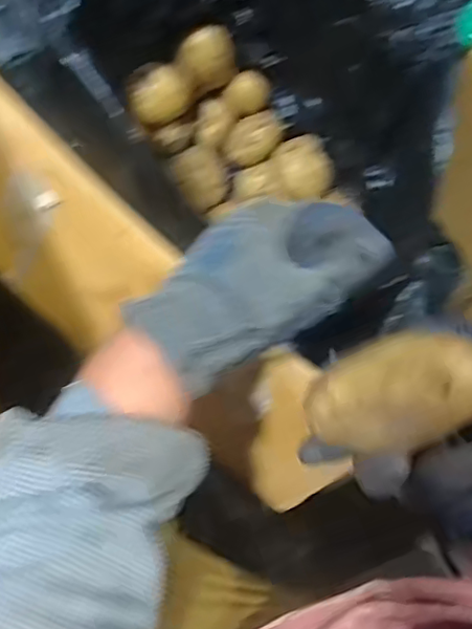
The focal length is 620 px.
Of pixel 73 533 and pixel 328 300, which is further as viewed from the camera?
pixel 328 300

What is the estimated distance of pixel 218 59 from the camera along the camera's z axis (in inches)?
27.98

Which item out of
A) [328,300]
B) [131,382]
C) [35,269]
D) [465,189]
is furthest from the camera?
[465,189]

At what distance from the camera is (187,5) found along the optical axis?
2.197ft

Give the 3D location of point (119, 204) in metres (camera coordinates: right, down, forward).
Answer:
(-0.090, -0.084, 0.473)

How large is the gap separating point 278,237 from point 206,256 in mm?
41

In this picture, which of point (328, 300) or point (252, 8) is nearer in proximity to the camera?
point (328, 300)

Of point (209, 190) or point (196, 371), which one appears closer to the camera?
point (196, 371)

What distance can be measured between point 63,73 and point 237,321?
30.6cm

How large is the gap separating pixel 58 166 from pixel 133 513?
309mm

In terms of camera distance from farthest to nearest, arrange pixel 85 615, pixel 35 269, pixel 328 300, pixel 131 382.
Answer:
1. pixel 35 269
2. pixel 328 300
3. pixel 131 382
4. pixel 85 615

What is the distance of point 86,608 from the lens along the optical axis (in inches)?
9.53

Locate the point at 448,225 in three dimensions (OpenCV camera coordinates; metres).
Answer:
(0.245, -0.103, 0.735)

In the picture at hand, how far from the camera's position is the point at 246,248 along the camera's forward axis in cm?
29.7

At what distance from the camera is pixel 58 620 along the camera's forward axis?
0.778 ft

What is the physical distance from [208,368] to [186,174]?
1.814ft

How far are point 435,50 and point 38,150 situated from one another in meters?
0.34

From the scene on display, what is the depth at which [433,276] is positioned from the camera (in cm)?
71.3

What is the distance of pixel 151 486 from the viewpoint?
0.859ft

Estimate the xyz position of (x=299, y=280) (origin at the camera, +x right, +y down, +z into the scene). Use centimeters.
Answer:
(3.1, -1.7, 30.5)

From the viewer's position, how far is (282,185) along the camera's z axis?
0.79 meters

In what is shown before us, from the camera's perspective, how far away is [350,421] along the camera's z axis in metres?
0.33
